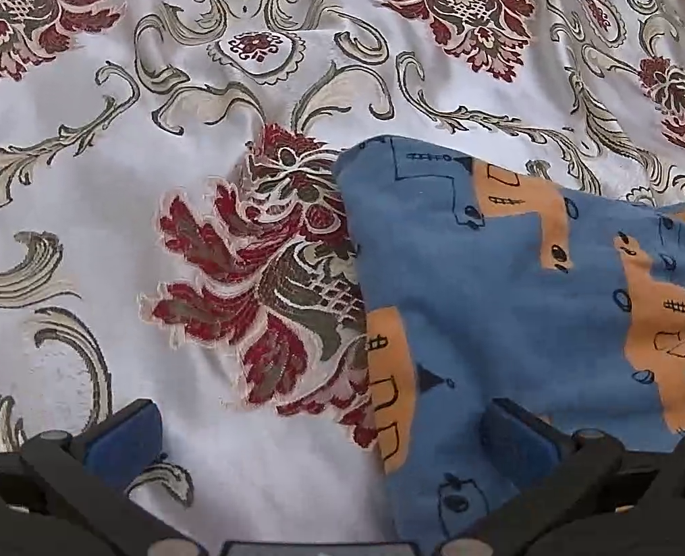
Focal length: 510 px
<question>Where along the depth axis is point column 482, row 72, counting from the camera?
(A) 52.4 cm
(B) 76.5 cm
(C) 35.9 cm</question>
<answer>(C) 35.9 cm</answer>
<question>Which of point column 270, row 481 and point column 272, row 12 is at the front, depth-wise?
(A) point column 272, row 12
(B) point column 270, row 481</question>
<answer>(B) point column 270, row 481</answer>
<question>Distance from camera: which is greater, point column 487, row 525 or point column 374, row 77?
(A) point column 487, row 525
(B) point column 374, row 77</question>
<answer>(B) point column 374, row 77</answer>
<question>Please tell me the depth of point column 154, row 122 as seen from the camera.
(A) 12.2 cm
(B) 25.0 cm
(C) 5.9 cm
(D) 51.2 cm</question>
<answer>(B) 25.0 cm</answer>
